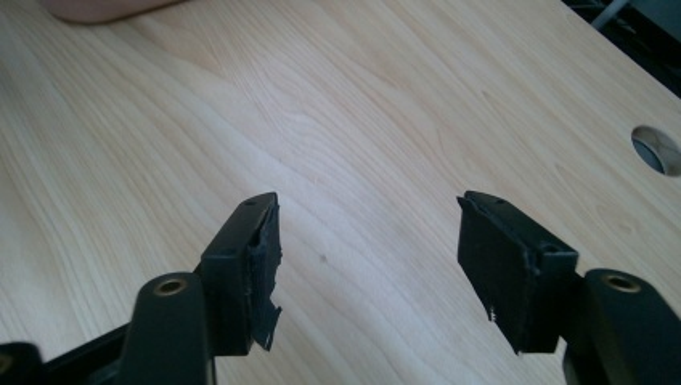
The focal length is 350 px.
the camera and the surface at (73,37) less than 40 centimetres apart? -> Yes
If I drew a straight line from the surface at (421,320) to the surface at (273,119), how long would it be? Round it. -> Estimated: 14 centimetres.
What's the as-the-crow-flies distance from the surface at (418,60) to the surface at (73,37)? Round it. -> That's roughly 23 centimetres.
Along the viewing direction, how far away is the surface at (273,119)? Round it. -> About 22 centimetres from the camera.
